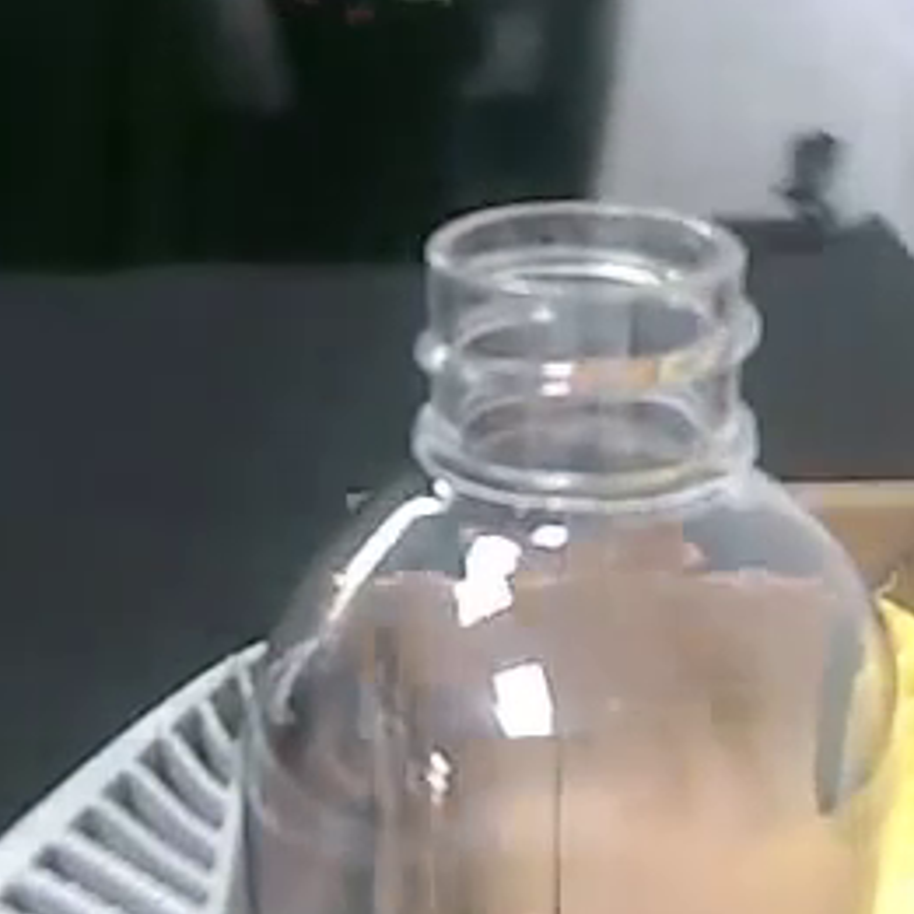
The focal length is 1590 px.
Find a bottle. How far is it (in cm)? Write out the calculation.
Pixel: (572, 716)
Opposite edges: (250, 723), (887, 723)
Size in the image = 887 − 250 = 637 px
True size ≈ 4.1 cm
Depth = focal length × true size / size in the image = 1590 × 4.1 / 637 = 10.2 cm
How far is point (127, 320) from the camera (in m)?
0.46
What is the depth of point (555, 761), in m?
0.09
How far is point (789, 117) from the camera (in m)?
1.69
